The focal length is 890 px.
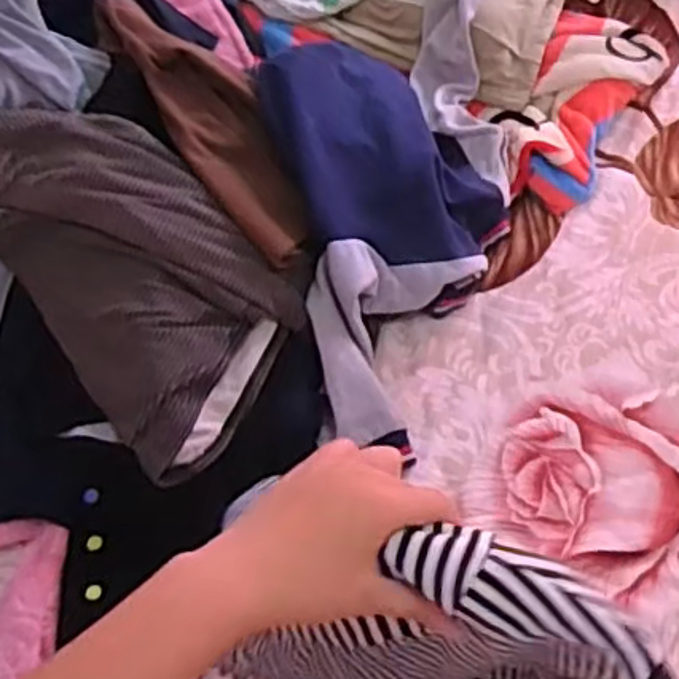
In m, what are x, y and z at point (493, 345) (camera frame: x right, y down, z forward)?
(0.208, 0.007, 1.189)

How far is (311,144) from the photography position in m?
1.163

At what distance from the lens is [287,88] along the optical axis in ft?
3.900

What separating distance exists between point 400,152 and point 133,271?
1.219ft

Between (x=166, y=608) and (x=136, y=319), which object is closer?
(x=166, y=608)

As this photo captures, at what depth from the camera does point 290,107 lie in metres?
1.177

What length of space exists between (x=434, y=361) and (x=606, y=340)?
23.3cm

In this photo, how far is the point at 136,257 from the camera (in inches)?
43.30

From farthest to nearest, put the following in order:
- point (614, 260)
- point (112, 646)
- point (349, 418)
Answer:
point (614, 260) > point (349, 418) > point (112, 646)

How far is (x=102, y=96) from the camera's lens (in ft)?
3.907

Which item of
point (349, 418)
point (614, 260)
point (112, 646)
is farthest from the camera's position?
point (614, 260)

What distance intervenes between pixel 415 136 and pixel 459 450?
42.7 cm

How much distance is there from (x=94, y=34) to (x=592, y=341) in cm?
80.2

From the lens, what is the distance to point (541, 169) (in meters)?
1.285

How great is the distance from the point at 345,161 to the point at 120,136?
27.6 cm

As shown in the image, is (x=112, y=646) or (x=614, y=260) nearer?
(x=112, y=646)

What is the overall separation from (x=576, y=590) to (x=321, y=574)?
129mm

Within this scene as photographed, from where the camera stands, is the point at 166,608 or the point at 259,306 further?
the point at 259,306

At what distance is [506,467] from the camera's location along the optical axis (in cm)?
108.8

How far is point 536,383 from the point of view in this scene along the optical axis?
1.140 meters

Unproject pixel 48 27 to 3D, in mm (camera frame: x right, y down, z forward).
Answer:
(-378, -415, 1222)

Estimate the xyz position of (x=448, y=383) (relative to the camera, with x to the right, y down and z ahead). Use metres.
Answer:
(0.146, 0.056, 1.177)

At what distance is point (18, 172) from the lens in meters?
1.128
